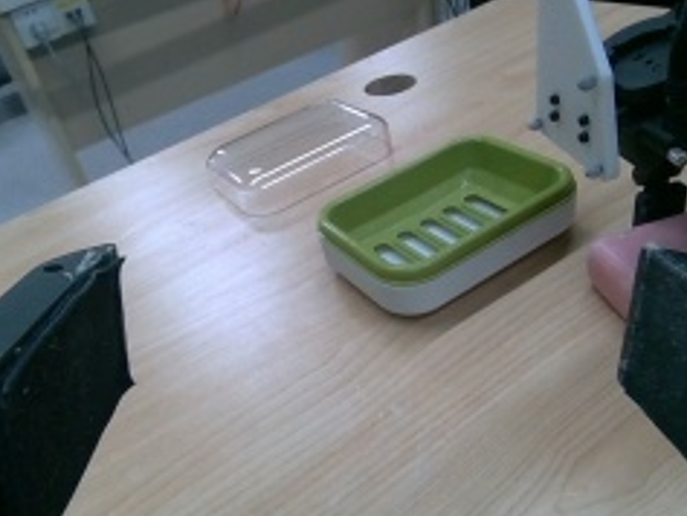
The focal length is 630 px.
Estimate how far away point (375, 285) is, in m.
0.323
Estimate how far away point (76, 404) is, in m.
0.083
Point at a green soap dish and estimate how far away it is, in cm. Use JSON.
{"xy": [505, 163], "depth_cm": 38.0}
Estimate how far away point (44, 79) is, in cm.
148.0
